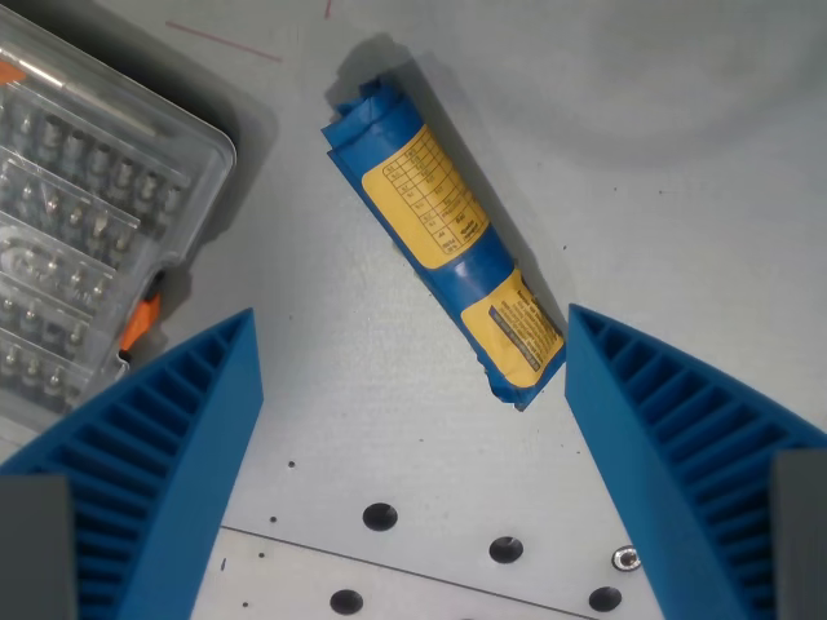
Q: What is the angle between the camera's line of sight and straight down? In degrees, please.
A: 23°
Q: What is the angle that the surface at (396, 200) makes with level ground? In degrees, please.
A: 22°
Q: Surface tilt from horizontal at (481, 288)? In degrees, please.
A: 2°
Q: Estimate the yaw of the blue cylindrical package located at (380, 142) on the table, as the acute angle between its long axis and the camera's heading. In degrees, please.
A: 33°
